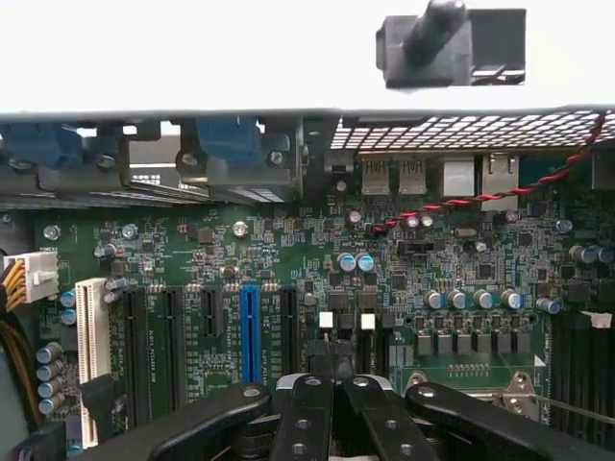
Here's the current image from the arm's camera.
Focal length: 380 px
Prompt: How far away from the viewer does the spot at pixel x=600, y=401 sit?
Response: roughly 20.5 cm

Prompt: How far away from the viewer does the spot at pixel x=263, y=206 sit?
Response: roughly 20.2 cm

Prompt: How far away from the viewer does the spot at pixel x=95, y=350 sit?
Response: roughly 19.1 cm

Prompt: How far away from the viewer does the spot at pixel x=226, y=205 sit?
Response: roughly 20.2 cm

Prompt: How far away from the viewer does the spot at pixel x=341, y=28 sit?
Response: roughly 4.9 cm

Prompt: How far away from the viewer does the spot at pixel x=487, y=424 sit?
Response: roughly 8.5 cm

